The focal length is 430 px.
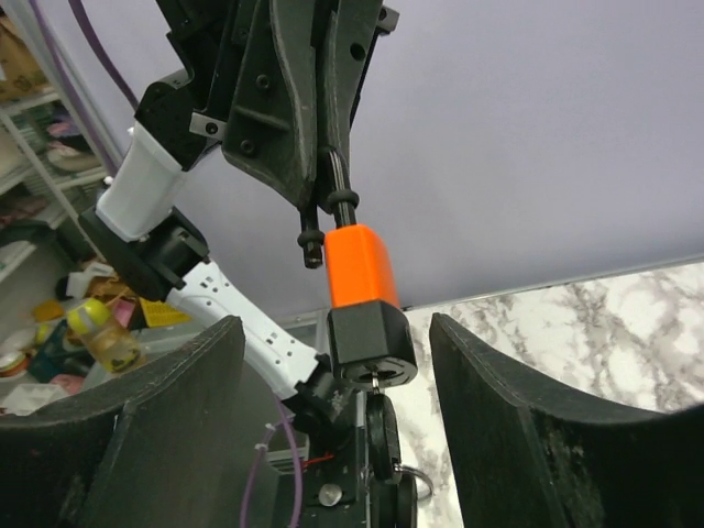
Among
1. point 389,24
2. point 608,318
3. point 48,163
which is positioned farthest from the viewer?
point 48,163

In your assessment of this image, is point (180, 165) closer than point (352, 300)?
No

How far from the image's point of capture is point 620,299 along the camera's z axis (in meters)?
0.705

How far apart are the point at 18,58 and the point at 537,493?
8.056 feet

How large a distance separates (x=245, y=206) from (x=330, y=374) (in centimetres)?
34.4

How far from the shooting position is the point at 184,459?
90 millimetres

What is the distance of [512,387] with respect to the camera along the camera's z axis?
8.3 cm

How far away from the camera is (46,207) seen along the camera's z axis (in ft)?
7.991

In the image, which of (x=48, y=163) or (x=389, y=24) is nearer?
(x=389, y=24)

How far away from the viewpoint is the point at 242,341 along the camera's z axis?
0.144 metres

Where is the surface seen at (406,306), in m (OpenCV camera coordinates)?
(0.102, 0.079, 0.856)

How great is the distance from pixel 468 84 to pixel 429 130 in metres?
0.083

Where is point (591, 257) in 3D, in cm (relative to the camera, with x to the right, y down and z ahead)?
(43.6, -1.5, 79.1)

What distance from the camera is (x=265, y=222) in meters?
0.762

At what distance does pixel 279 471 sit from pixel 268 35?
1.909 ft

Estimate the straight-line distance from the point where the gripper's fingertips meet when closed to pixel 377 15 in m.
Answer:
0.146

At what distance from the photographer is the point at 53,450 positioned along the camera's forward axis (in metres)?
0.050

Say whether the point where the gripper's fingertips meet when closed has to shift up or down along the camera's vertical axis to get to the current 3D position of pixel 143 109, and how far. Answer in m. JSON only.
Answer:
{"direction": "up", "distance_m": 0.139}

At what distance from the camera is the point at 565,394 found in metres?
0.080

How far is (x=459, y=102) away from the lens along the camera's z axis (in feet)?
2.070

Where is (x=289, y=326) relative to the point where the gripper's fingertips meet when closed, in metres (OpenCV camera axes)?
(-0.123, 0.099, 0.710)

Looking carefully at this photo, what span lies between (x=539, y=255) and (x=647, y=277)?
176mm

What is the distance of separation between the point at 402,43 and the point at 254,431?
2.011 feet

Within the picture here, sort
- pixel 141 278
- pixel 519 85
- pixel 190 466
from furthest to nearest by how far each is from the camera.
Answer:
1. pixel 519 85
2. pixel 141 278
3. pixel 190 466

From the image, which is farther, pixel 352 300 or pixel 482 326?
pixel 482 326

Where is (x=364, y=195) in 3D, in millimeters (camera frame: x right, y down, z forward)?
(16, -119, 722)

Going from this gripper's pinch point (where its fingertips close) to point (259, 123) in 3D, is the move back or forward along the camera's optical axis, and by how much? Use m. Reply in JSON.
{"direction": "forward", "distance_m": 0.050}
